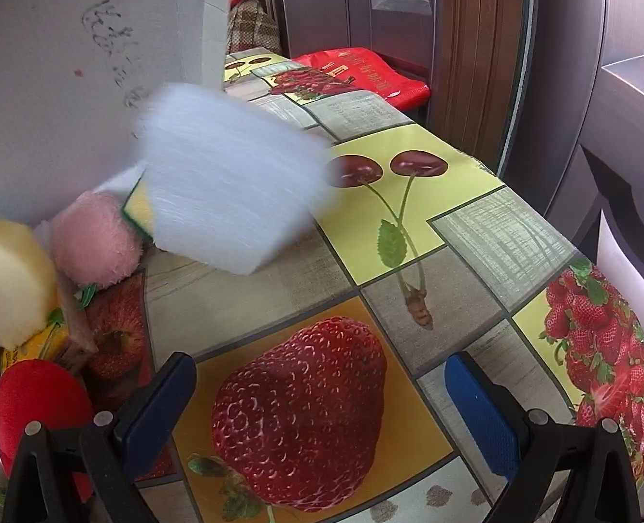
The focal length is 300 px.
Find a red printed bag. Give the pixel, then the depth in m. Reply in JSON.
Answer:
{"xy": [362, 72], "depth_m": 0.566}

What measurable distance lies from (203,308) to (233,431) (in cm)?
6.1

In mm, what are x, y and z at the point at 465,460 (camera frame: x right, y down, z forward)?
(54, 73, 83)

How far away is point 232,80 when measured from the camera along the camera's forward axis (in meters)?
0.373

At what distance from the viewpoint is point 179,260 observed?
0.158m

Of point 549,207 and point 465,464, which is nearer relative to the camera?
point 465,464

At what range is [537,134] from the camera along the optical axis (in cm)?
32.0

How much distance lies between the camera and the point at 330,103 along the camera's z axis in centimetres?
26.0

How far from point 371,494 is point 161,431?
2.95 inches

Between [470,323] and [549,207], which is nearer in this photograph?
[470,323]

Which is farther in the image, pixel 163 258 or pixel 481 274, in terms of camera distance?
pixel 163 258

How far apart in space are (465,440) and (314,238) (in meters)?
0.120

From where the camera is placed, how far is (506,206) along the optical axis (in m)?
0.156

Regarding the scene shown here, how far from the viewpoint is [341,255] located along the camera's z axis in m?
0.148

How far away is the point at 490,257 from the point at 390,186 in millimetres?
75

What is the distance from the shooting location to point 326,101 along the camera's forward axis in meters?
0.265

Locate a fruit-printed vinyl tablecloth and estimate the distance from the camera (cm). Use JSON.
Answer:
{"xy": [420, 241], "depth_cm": 14.8}

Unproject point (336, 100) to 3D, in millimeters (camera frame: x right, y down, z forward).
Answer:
(15, -158, 263)

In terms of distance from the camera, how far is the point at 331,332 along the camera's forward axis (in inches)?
4.90
